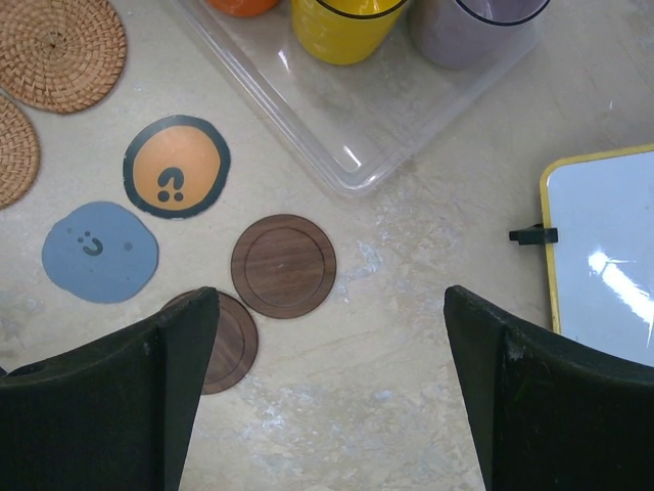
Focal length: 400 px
Query: In screen terms, is the blue-grey coaster seen at (x=98, y=255) up or down from the woven coaster seen at (x=62, y=46)?
A: up
B: down
Result: B
Query: From the camera's perspective, does the hand sit right or left of the mauve-grey cup seen at (x=455, y=33)?
A: right
B: left
Result: B
Query: Is the mauve-grey cup seen at (x=455, y=33) positioned on the right or on the left of the pale yellow-green cup seen at (x=341, y=31), as seen in the image?
A: left
B: right
Result: B
Query: gripper needs to line up with the blue-grey coaster seen at (x=98, y=255) — move left or right?
A: left
B: right
Result: A
Query: To reach the woven coaster seen at (x=62, y=46), does the pale yellow-green cup seen at (x=341, y=31) need to go left or right, judging by the image?
A: right
B: left
Result: B
